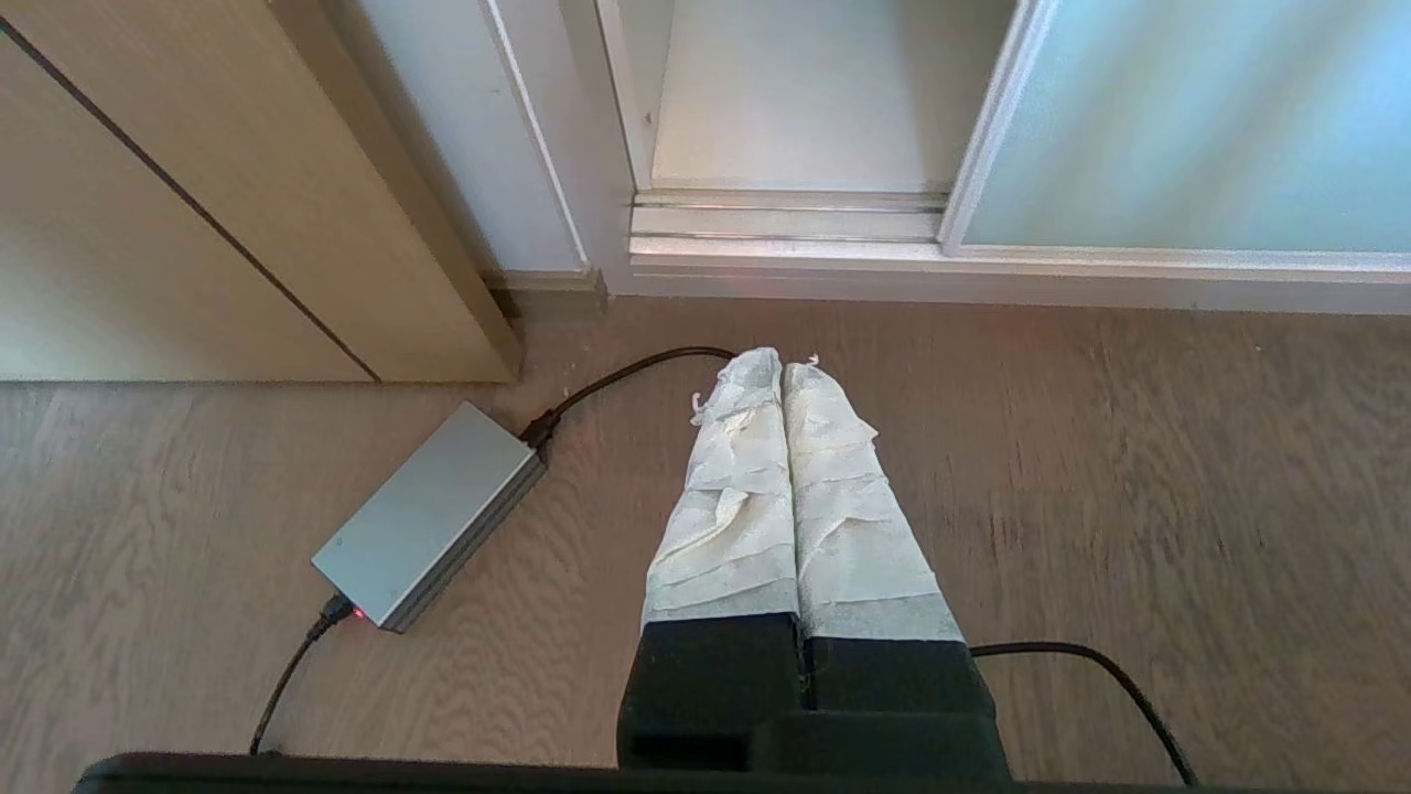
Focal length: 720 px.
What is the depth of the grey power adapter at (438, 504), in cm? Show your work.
Real size ~ 21.1 cm
Edges: (350, 603), (506, 429)
Apparent size = sqrt((506 - 350)**2 + (603 - 429)**2) = 234 px
Distance from the camera = focal length * real size / apparent size = 720 * 21.1 / 234 = 64.9 cm
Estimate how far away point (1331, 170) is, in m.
0.639
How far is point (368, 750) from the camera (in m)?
0.650
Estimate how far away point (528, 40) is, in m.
0.529
